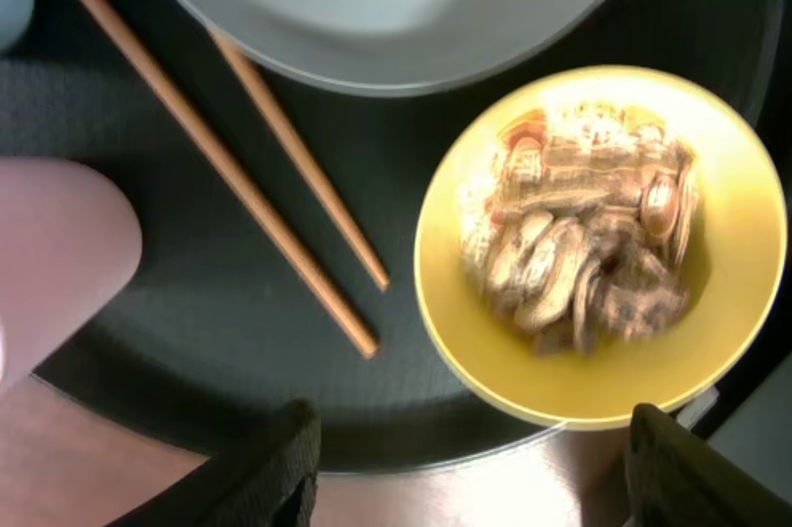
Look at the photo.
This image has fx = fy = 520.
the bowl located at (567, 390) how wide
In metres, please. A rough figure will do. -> 0.12 meters
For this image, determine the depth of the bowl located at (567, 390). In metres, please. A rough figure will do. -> 0.19 meters
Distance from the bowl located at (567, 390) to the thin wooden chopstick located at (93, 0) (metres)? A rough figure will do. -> 0.22 meters
